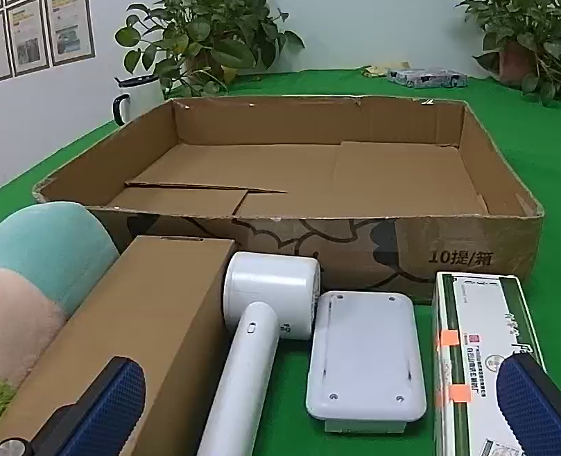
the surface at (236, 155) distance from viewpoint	638 mm
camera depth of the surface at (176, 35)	1133 mm
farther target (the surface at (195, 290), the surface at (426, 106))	the surface at (426, 106)
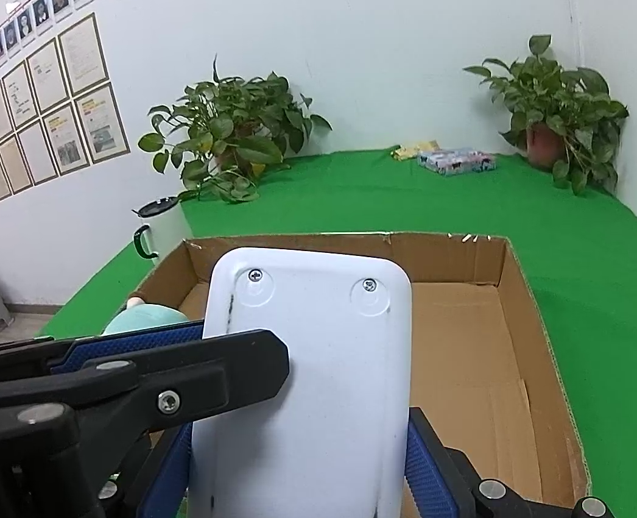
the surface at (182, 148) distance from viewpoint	967 mm
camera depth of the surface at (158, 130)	1117 mm
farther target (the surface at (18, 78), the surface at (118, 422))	the surface at (18, 78)
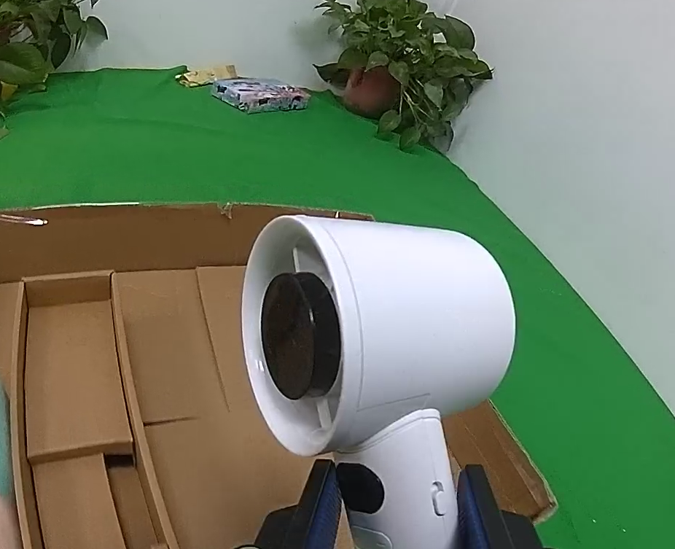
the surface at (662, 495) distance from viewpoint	392 mm
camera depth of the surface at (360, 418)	90 mm
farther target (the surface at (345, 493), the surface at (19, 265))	the surface at (19, 265)
